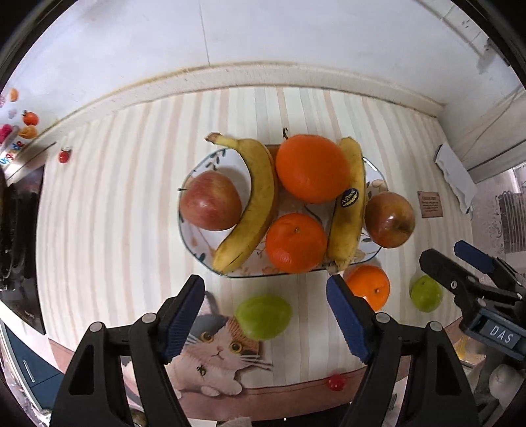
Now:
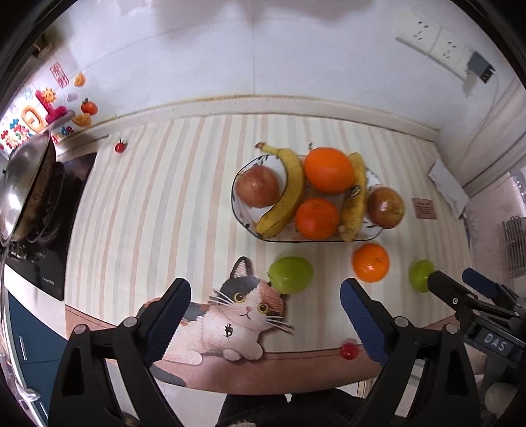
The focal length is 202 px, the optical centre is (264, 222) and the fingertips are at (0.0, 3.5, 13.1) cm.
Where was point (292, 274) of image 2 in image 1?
[266, 319]
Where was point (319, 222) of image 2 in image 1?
[298, 253]
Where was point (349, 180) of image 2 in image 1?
[342, 182]
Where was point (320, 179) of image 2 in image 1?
[298, 184]
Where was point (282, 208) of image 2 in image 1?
[246, 231]
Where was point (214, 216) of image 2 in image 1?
[165, 241]
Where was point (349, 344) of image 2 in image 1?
[337, 376]
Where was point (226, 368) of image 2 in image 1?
[207, 402]
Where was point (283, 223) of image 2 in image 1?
[250, 251]
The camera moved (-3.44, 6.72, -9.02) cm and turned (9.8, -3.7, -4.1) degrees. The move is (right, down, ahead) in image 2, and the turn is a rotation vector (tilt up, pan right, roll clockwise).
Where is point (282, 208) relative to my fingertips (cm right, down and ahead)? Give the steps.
Same point in image 1: (246, 231)
Lens distortion: small
Corrected for the turn = (246, 231) rotated by (-9.8, 3.7, 4.1) degrees = (257, 265)
Parallax in y = 265 − 208 = 57 px
Pixels from centre = 265 − 222 = 43 px
Depth = (focal length × move down − pixels from centre × move ahead) / parallax = (202 × 6.72 − 43 × (-9.02)) / 57 = (1357.44 − (-387.86)) / 57 = 1745.3 / 57 = 30.6 cm
Right of the camera = (x − centre x) × depth / focal length = (282 − 264) × 30.6 / 202 = 2.7 cm
Down from the camera = (y − centre y) × depth / focal length = (208 − 222) × 30.6 / 202 = -2.1 cm
From the fingertips = (right, down, depth) − fingertips = (2.7, -2.1, 30.6) − (0.0, 3.5, 13.1) = (2.7, -5.6, 17.5) cm
Between the fingers? no
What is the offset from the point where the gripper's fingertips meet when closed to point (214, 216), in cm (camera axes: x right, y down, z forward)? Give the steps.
Same point in image 1: (165, 241)
Lens distortion: small
Corrected for the turn = (165, 241) rotated by (-9.8, 3.7, 4.1) degrees = (176, 269)
Parallax in y = 269 − 216 = 53 px
Pixels from centre = 269 − 222 = 47 px
Depth = (focal length × move down − pixels from centre × move ahead) / parallax = (202 × 6.72 − 47 × (-9.02)) / 53 = (1357.44 − (-423.94)) / 53 = 1781.38 / 53 = 33.6 cm
Right of the camera = (x − centre x) × depth / focal length = (214 − 264) × 33.6 / 202 = -8.3 cm
Down from the camera = (y − centre y) × depth / focal length = (216 − 222) × 33.6 / 202 = -1.0 cm
From the fingertips = (right, down, depth) − fingertips = (-8.3, -1.0, 33.6) − (0.0, 3.5, 13.1) = (-8.3, -4.5, 20.5) cm
Between the fingers? no
